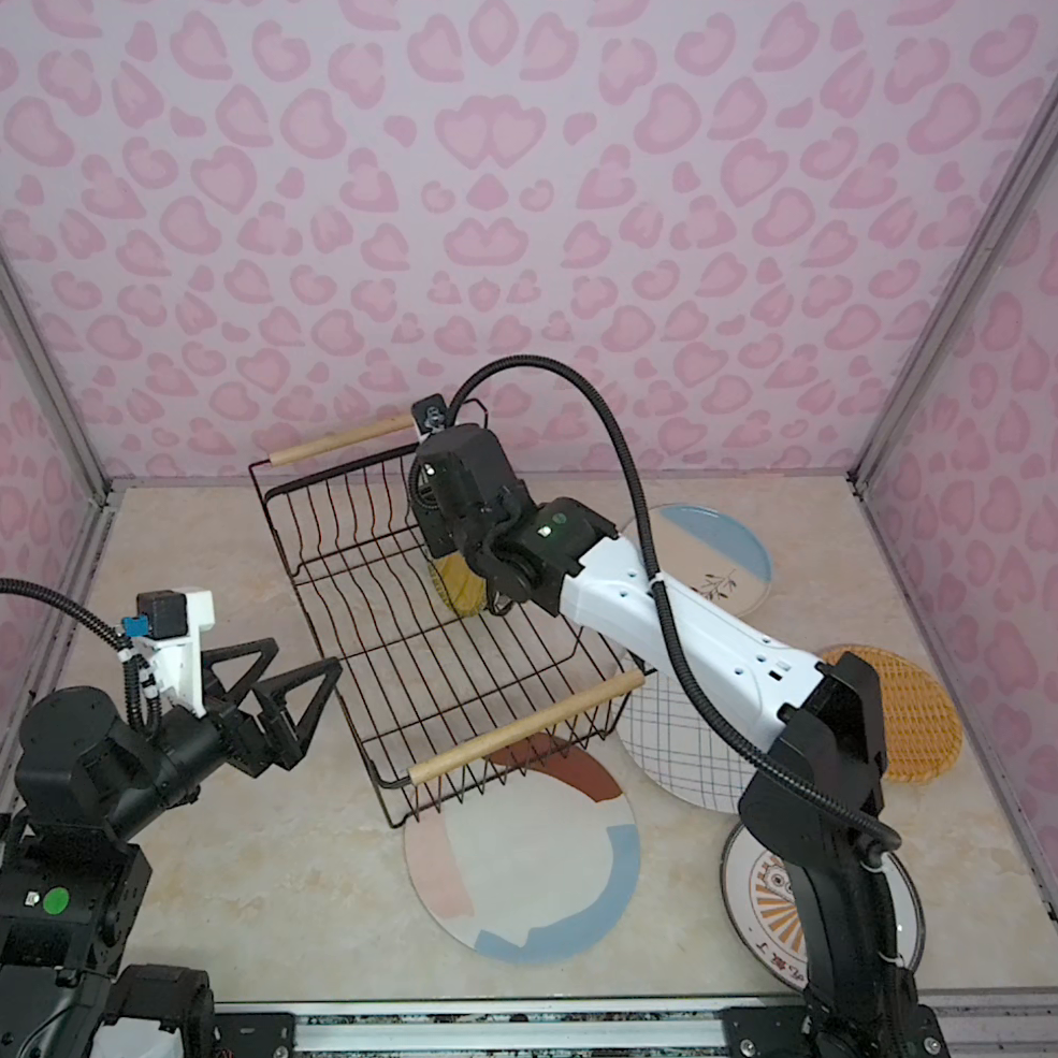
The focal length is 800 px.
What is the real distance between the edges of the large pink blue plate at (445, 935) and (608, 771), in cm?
25.4
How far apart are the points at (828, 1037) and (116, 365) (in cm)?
109.5
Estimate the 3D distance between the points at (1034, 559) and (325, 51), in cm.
97.3
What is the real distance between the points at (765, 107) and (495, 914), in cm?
90.6
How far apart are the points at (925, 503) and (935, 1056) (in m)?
0.70
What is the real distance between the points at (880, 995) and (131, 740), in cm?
59.0
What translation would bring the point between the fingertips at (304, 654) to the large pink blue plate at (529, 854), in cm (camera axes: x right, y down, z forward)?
20.9, 24.5, 20.8
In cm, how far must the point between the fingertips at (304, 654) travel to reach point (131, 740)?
16.4
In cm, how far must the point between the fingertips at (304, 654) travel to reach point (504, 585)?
17.8
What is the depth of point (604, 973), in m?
0.80
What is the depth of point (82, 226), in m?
0.95
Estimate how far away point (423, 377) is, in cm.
113.0
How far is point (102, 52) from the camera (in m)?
0.82
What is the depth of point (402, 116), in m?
0.88
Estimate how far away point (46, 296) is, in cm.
101.9
